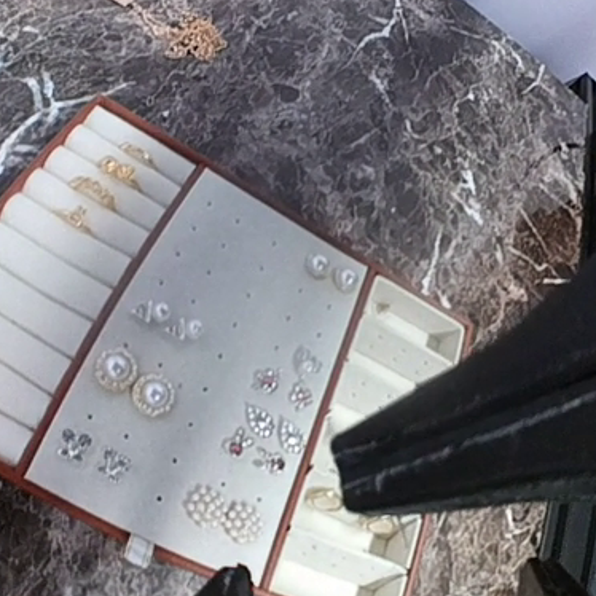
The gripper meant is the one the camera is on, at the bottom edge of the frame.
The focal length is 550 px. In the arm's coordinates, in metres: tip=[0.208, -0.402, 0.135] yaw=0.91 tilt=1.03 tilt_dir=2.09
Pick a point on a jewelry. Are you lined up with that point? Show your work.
Jewelry: pixel (115, 370)
Where the gripper would land, going straight down: (217, 576)
Error right in the image ≈ -0.050 m
Error up in the image ≈ 0.065 m
Image right, in the arm's axes = (cos(yaw), sin(yaw)) = (cos(0.91), sin(0.91)) = (0.614, 0.790)
Image up, in the arm's axes = (-sin(yaw), cos(yaw)) = (-0.790, 0.614)
Move = error right * image right + error up * image up = -0.050 * (0.614, 0.790) + 0.065 * (-0.790, 0.614) = (-0.082, 0.000) m
Target = tip + move = (0.208, -0.402) + (-0.082, 0.000) = (0.126, -0.402) m
Distance to move = sqrt((-0.082)^2 + 0.000^2) = 0.082 m
Lined up (within 0.02 m)? 0.082 >= 0.02, so no
